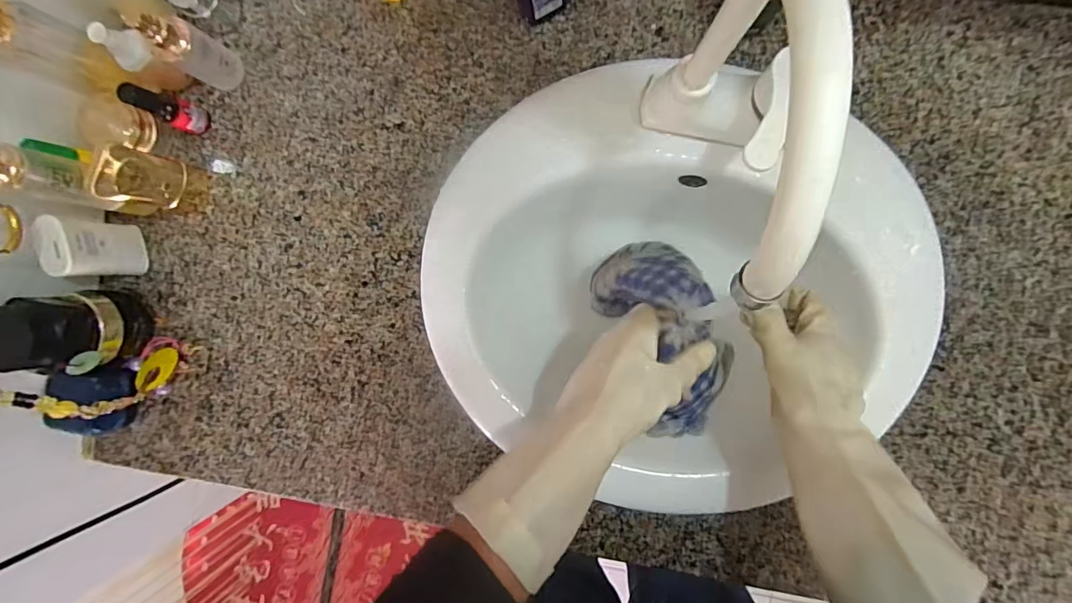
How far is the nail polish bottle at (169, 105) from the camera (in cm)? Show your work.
Endpoints: (116, 88), (211, 126)
Real span ~ 10.1 cm
Span in pixels = sqrt((211 - 116)**2 + (126 - 88)**2) = 102 px
Focal length ~ 490 px
Depth = focal length * real span / span in pixels = 490 * 10.1 / 102 = 48.5 cm
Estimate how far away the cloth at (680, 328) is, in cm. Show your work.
Endpoints: (620, 247), (701, 432)
Real span ~ 19.5 cm
Span in pixels = sqrt((701 - 620)**2 + (432 - 247)**2) = 202 px
Depth = focal length * real span / span in pixels = 490 * 19.5 / 202 = 47.3 cm
